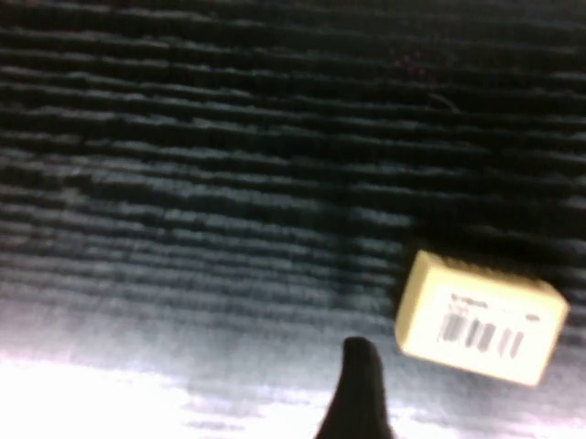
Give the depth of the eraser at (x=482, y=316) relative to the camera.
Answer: 13.3 cm
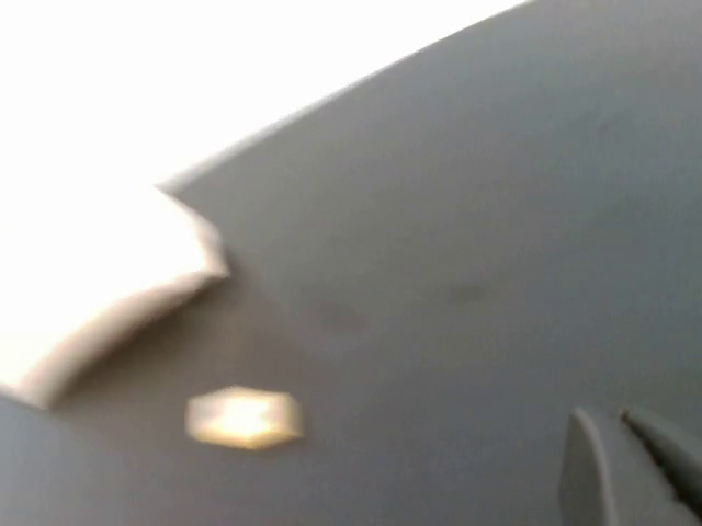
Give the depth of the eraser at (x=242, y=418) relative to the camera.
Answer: 36.9 cm
